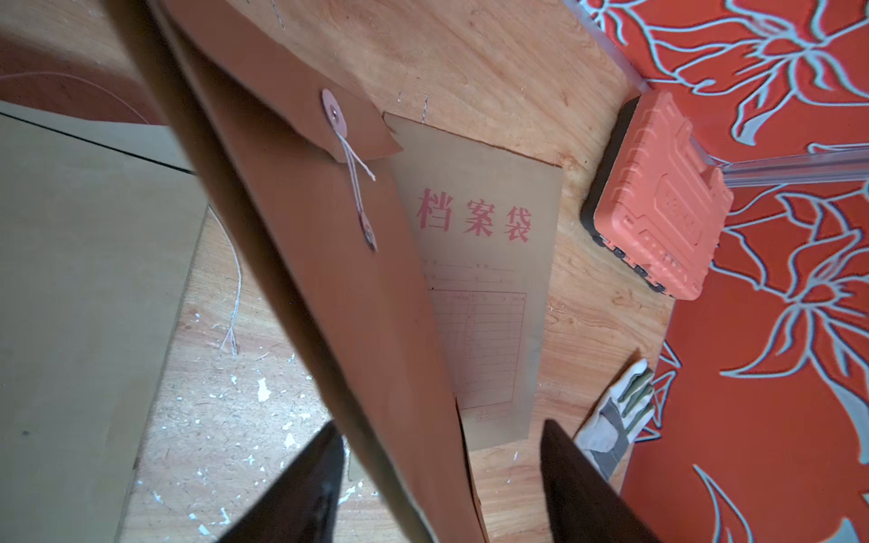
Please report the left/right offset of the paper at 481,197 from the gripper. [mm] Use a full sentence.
The lateral shift required before the jaws line up with the paper at 481,197 is 47mm right.
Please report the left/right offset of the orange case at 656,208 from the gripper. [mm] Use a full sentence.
The lateral shift required before the jaws line up with the orange case at 656,208 is 288mm right.
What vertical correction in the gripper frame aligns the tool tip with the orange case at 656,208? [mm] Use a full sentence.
In the gripper frame, the vertical correction needed to align with the orange case at 656,208 is 34mm down.
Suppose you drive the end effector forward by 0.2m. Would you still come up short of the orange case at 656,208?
yes
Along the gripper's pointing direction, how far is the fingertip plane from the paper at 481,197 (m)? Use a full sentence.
The remaining forward travel before the fingers are even with the paper at 481,197 is 0.27m.
